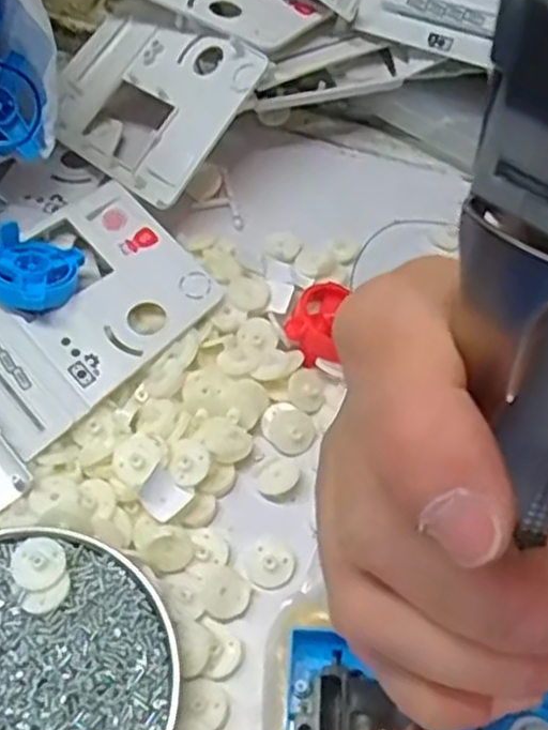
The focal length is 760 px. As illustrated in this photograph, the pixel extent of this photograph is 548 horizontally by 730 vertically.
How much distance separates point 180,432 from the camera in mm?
387

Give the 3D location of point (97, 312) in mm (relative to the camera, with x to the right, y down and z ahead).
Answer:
(-96, -29, 415)

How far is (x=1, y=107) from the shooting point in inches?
16.63

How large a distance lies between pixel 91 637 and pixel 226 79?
32.6cm

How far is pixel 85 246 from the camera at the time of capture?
1.456 ft

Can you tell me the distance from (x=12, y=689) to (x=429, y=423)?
0.281 m

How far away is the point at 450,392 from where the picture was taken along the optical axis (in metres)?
0.108

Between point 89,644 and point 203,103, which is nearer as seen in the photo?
point 89,644

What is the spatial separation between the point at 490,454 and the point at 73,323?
336mm

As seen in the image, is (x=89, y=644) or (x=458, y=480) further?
(x=89, y=644)

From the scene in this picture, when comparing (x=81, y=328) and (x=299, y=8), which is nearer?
(x=81, y=328)

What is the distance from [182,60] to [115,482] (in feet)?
0.904

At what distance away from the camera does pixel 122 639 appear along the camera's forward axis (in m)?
0.325

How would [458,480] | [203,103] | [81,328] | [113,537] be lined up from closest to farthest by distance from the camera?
[458,480] < [113,537] < [81,328] < [203,103]

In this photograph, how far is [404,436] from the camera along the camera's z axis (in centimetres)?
10.8

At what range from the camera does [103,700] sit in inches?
12.50

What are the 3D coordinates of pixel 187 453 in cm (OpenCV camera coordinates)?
(-4.3, 4.4, 37.4)

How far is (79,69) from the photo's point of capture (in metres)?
0.518

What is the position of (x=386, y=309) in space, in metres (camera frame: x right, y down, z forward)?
(0.018, -0.009, 0.118)

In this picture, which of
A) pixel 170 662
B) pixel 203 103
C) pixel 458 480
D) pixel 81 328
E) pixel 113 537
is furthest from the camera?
pixel 203 103

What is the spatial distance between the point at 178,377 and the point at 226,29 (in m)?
0.226

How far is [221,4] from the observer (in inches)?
19.24
